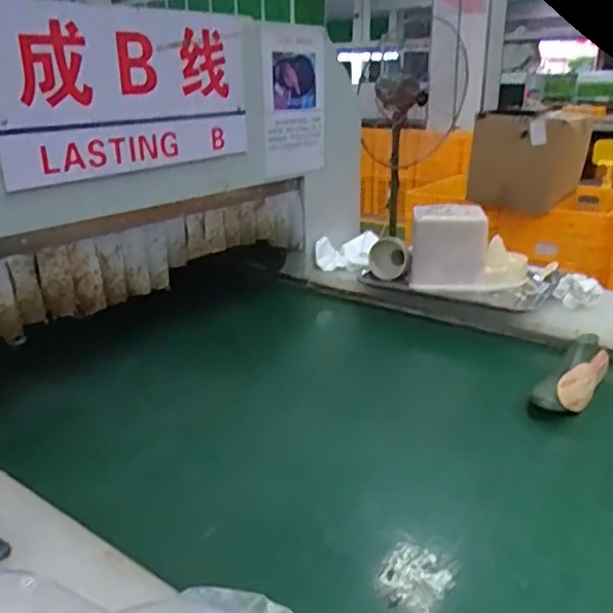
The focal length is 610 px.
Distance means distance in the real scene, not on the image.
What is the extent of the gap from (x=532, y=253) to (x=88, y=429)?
69.55 inches

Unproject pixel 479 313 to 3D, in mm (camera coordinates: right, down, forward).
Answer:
(346, 13, 1223)

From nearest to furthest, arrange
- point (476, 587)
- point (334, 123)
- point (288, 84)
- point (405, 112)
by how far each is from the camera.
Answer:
point (476, 587), point (288, 84), point (334, 123), point (405, 112)

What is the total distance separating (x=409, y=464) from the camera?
2.584 feet

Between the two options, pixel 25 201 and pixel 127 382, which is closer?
pixel 25 201

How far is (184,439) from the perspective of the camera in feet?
3.106

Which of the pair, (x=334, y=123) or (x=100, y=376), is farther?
(x=334, y=123)

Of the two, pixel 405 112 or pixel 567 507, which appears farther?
pixel 405 112

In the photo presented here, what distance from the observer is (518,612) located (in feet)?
1.927

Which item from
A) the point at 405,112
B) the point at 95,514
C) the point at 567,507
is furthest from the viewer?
the point at 405,112

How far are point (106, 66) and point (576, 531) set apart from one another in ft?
2.704

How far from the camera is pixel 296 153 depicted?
4.045 feet

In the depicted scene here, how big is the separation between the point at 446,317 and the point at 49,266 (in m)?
0.757

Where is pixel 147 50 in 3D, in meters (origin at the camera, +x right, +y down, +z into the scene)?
(-0.228, -0.366, 0.878)

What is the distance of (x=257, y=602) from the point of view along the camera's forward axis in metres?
0.399

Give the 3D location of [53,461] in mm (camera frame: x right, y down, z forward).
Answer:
(-365, 224, 885)

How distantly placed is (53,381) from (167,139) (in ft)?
1.370

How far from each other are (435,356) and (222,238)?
0.501 metres

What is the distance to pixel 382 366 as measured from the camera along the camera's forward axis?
1341 millimetres

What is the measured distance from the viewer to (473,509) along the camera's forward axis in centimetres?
72.3

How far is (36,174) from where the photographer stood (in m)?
0.817

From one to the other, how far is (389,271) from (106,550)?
0.870 m

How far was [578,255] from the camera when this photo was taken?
211.8 cm
